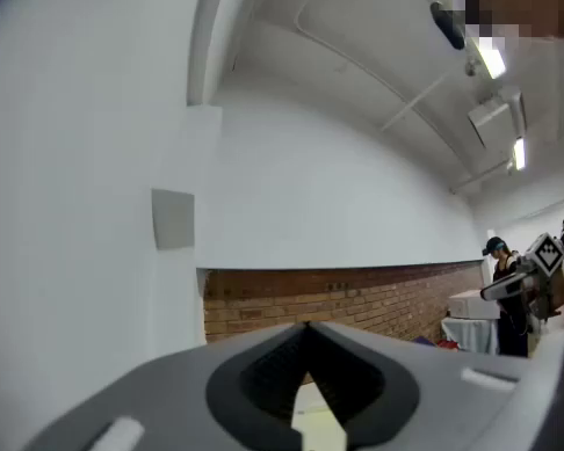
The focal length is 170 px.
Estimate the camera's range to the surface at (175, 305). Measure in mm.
567 mm, roughly.

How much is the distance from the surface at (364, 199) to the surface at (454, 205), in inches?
Looks like 100.7 in.

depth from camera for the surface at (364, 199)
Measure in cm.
Approximately 119.7 cm.

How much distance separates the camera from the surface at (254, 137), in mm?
Close to 1020 mm.

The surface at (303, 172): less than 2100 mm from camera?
yes

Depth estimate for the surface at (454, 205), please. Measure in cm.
It's roughly 218.0 cm from the lens.

